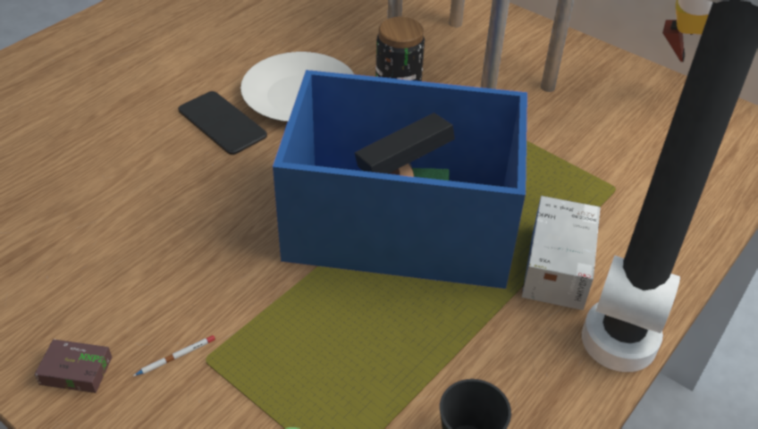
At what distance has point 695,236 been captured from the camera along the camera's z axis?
1167mm

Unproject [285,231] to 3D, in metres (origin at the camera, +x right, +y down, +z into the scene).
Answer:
(-0.120, 0.021, 1.066)

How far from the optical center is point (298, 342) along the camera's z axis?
1.017 meters

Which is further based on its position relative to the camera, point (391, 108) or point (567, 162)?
point (567, 162)

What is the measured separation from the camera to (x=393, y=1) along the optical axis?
1.392m

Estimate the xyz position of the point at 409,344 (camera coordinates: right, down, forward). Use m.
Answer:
(0.038, 0.160, 1.020)

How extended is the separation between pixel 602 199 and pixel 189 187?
601mm

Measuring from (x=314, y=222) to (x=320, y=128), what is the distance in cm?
19.3

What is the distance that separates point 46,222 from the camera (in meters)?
1.154

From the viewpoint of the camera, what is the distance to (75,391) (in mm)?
964

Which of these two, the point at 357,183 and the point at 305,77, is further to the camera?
the point at 305,77

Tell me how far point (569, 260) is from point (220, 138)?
1.857ft

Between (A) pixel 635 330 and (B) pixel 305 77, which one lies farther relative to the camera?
(B) pixel 305 77

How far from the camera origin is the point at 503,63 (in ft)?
4.767

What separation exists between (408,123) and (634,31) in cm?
54.1

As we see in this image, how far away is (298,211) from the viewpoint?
103.7 centimetres

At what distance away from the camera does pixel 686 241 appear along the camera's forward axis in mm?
1159
